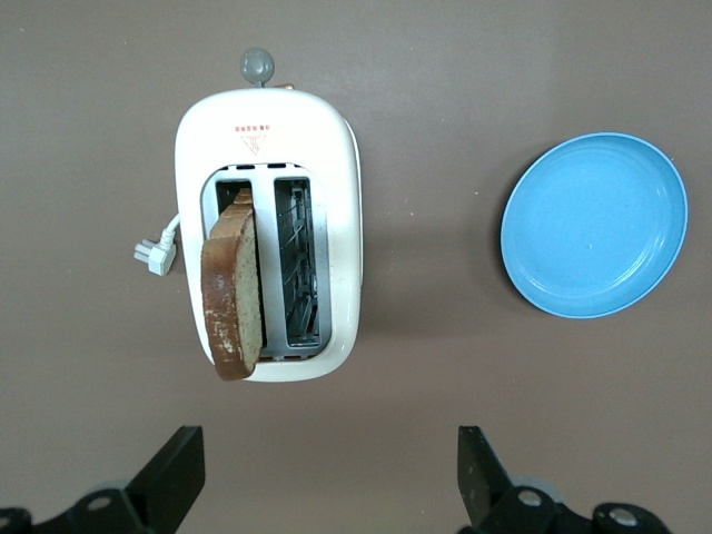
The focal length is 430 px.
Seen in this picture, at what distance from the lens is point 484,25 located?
0.424m

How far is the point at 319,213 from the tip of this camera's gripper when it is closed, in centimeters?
18.1

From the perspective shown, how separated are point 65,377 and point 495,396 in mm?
528

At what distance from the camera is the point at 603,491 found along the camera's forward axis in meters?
0.568

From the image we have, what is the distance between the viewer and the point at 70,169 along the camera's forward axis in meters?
0.457

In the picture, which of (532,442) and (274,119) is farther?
(532,442)

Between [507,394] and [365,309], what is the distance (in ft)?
0.684

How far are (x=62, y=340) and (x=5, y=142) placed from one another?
0.227 meters

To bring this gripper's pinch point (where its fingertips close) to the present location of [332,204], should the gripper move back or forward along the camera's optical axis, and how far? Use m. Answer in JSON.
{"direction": "forward", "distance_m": 0.144}

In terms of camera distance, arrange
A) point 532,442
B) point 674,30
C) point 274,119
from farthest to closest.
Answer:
1. point 532,442
2. point 674,30
3. point 274,119

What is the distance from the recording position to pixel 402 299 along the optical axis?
1.633 ft

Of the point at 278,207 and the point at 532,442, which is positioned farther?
the point at 532,442

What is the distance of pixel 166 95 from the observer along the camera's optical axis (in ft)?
1.439

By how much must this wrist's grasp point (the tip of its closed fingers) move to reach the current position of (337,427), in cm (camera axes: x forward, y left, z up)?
(37.7, 1.7, -13.4)

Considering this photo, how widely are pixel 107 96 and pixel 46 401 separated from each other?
0.376 metres

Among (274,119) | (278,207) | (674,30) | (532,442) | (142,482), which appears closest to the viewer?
(142,482)

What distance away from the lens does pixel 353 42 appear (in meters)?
0.427

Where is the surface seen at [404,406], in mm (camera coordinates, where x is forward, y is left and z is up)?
(534, -56, -167)

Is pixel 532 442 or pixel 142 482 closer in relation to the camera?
pixel 142 482

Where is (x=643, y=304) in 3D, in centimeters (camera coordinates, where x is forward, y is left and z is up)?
(50.1, -33.3, -3.8)

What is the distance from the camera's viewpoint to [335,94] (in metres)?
0.440

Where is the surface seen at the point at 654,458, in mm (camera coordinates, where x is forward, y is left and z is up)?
(556, -384, -244)

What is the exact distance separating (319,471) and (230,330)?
1.244 feet

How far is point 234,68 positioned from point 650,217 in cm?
46.8

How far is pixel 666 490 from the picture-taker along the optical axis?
568mm

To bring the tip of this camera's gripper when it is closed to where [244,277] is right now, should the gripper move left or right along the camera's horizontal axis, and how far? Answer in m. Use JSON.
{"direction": "left", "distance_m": 0.064}

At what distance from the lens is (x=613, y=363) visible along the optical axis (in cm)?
52.0
